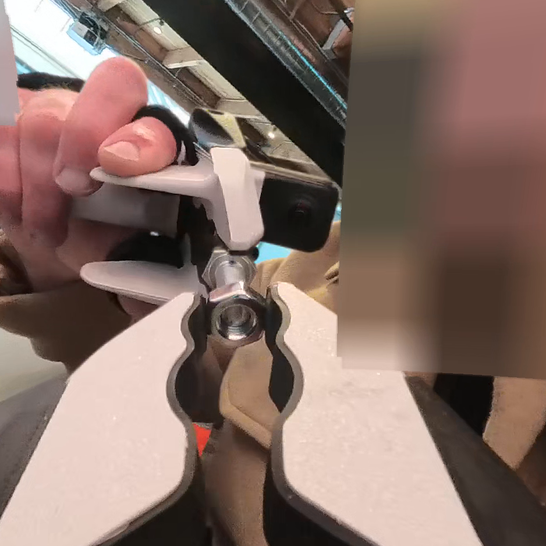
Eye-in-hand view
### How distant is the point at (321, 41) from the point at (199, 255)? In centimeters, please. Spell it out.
four hundred ninety-four centimetres

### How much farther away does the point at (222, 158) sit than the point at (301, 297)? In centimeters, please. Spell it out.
six centimetres

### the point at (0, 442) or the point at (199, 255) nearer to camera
the point at (0, 442)

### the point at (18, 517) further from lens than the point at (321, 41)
no

